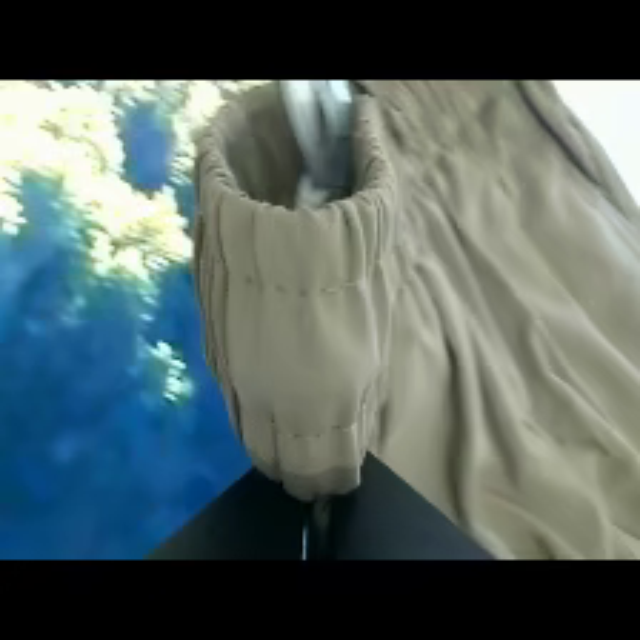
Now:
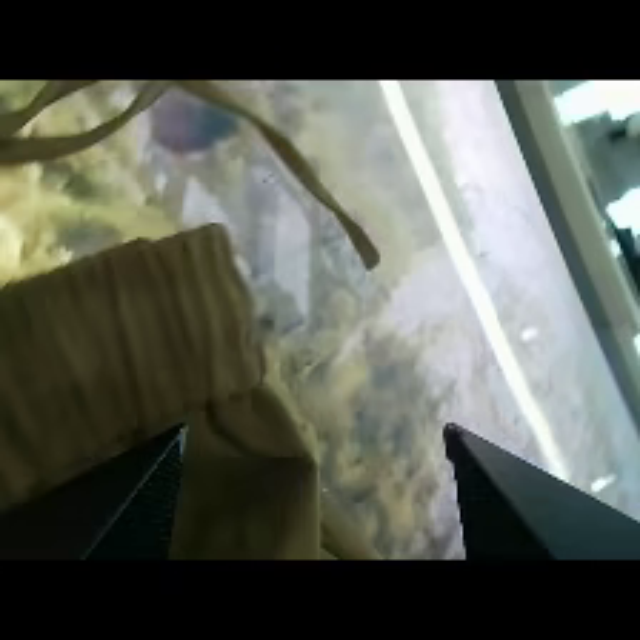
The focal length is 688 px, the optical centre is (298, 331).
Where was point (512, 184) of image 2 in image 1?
out of view
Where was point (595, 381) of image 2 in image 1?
out of view
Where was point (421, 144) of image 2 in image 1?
out of view
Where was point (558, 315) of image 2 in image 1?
out of view
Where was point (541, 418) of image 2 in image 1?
out of view
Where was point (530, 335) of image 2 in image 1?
out of view
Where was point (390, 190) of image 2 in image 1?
out of view
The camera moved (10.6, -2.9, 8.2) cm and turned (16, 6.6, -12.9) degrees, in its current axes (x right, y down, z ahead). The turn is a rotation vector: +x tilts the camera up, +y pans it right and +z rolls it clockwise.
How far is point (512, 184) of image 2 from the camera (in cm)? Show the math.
In image 1: out of view, so can't triangulate
Estimated depth ≈ 57.1 cm
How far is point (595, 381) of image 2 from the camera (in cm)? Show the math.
In image 1: out of view, so can't triangulate
Estimated depth ≈ 58.4 cm
